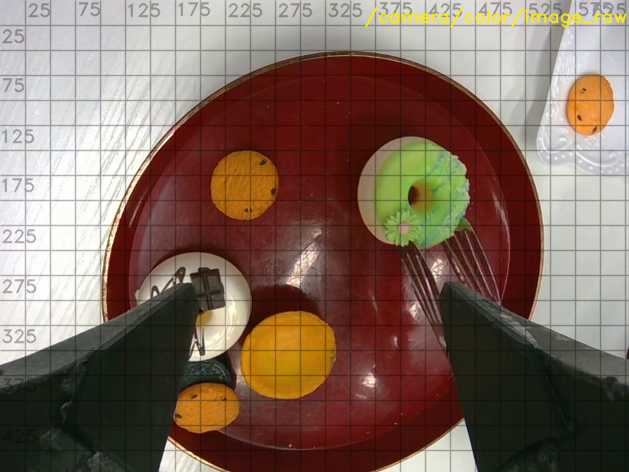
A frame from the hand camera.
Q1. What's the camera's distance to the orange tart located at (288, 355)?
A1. 27.4 cm.

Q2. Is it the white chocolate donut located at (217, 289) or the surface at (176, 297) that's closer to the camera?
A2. The surface at (176, 297).

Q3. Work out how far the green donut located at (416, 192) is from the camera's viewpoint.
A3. 25.9 cm.

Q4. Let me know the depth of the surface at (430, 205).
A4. 25.6 cm.

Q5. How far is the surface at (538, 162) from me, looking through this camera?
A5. 32.1 cm.

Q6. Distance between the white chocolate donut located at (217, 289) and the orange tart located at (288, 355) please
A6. 6.6 cm.

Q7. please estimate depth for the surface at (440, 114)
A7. 28.8 cm.

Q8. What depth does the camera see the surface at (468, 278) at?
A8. 29.4 cm.

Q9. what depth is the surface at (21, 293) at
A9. 25.5 cm.

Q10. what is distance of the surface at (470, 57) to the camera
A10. 28.6 cm.

